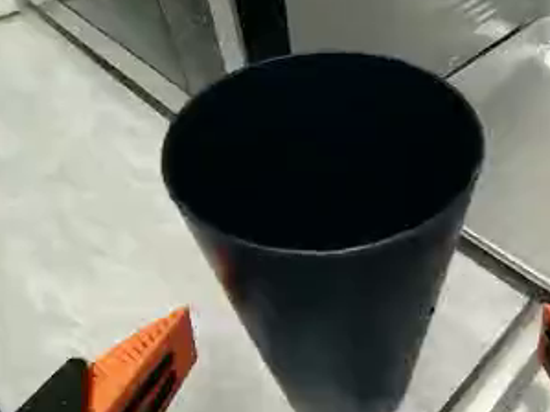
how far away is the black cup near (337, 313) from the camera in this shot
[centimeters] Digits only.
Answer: 12
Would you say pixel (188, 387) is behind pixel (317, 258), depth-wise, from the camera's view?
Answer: yes
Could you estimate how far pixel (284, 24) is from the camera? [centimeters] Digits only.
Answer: 24
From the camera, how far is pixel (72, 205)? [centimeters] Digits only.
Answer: 38
